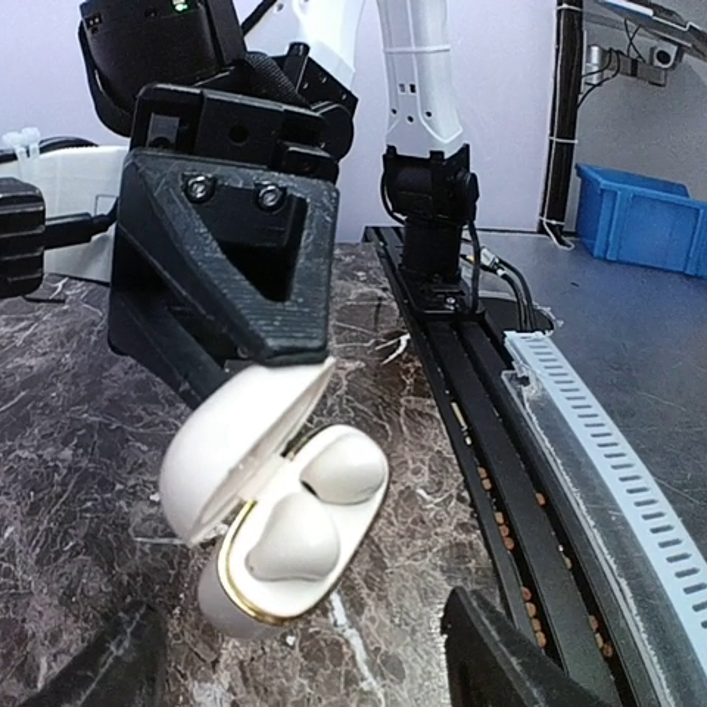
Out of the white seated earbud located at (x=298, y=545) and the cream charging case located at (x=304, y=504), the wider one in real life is the cream charging case.
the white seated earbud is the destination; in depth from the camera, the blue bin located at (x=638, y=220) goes closer
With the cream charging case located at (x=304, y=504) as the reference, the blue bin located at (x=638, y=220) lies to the right in the picture.
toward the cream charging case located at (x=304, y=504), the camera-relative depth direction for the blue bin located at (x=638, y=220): closer
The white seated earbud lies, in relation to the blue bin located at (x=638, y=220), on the left side of it in the image.
